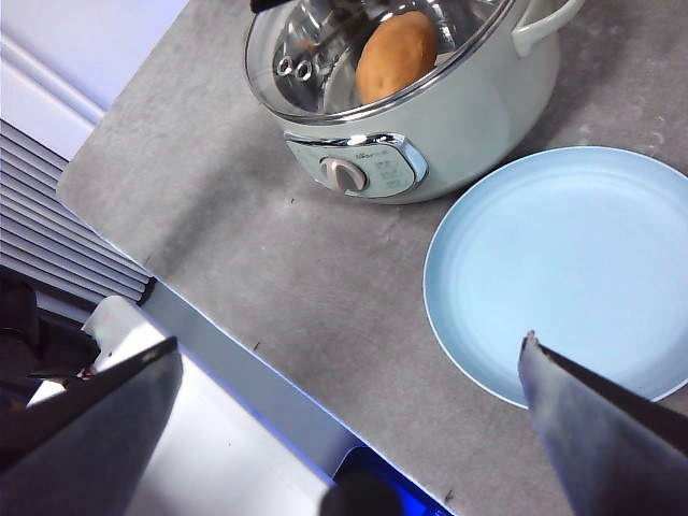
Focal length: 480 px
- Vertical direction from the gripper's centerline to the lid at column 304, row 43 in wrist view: up
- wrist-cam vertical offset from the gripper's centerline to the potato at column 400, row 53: up 8.3 cm
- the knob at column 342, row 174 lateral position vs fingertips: left 0.7 cm
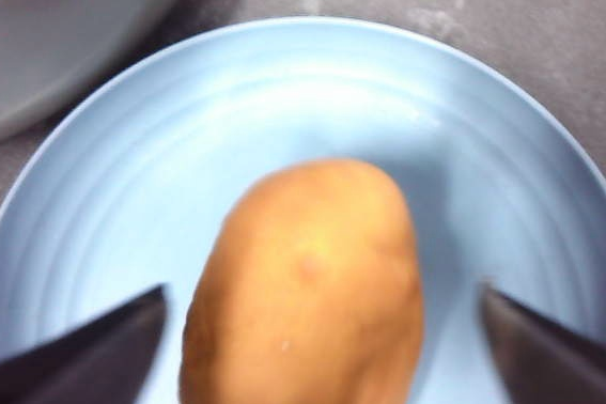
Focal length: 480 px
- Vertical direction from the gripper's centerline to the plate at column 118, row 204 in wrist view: up
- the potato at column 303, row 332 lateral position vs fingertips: left 0.5 cm
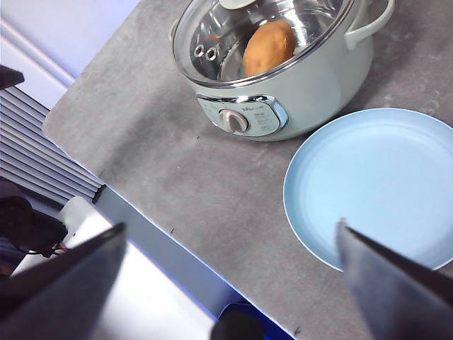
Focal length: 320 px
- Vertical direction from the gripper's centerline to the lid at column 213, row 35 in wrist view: up
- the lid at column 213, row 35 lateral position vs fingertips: left 2.7 cm
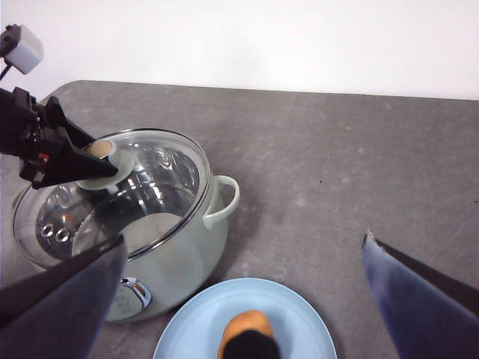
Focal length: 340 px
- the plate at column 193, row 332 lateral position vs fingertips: left 1.0 cm
